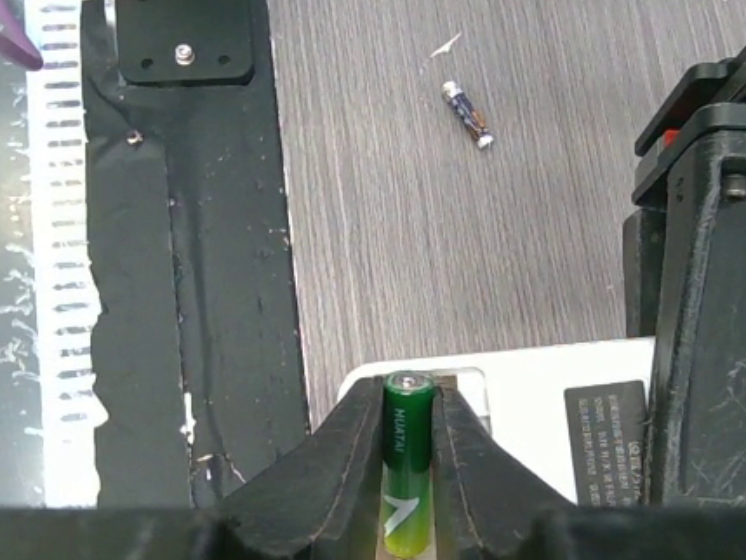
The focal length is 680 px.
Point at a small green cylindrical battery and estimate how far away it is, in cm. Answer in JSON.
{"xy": [409, 392], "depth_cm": 13.7}
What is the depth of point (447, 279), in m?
0.37
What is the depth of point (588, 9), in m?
0.41
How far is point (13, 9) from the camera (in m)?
0.36
